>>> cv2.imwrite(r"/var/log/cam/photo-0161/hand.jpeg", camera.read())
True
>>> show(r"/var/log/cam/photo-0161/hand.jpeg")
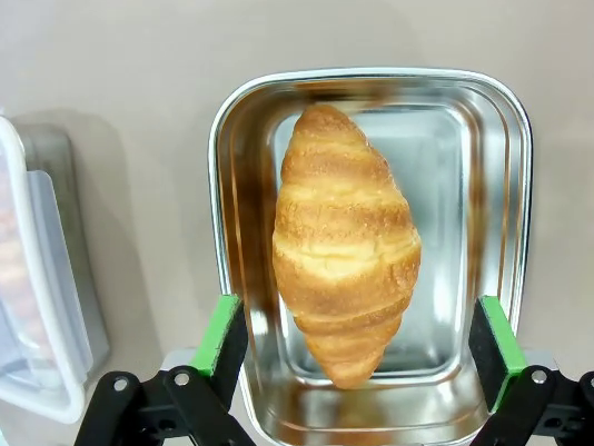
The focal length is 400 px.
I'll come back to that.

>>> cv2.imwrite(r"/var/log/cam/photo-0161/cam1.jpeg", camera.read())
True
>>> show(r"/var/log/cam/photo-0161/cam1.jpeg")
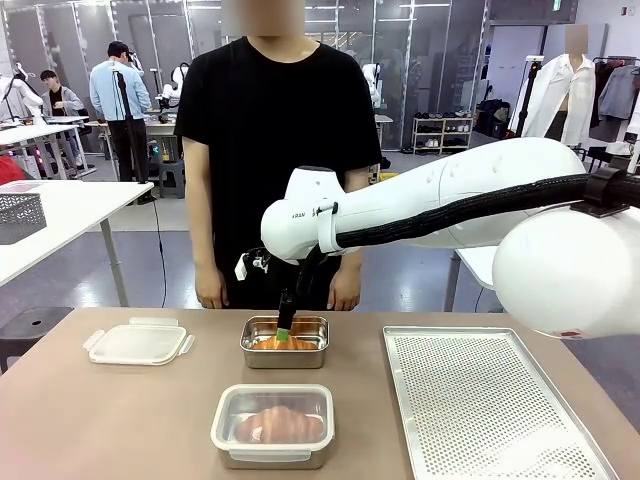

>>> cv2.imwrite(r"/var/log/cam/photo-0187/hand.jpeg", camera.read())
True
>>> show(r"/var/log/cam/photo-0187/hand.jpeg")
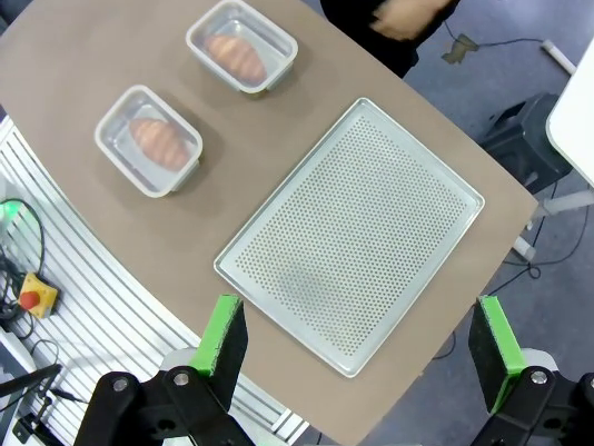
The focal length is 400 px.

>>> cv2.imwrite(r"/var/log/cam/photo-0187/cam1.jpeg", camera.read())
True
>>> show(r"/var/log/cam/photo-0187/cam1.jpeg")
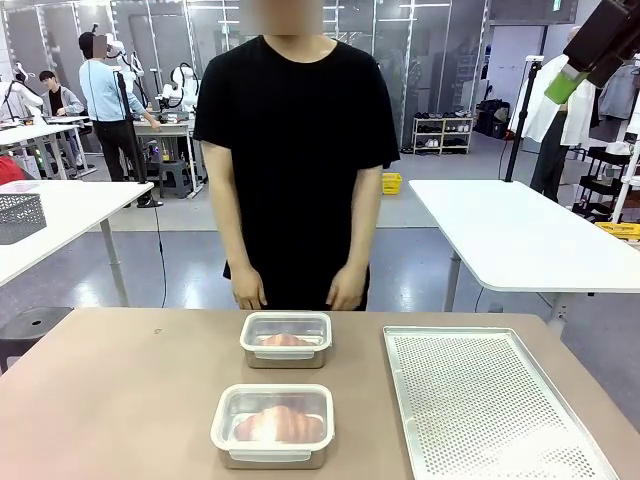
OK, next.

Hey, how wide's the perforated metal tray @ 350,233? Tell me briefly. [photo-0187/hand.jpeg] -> Width-wise, the perforated metal tray @ 350,233 comes in at 412 mm.
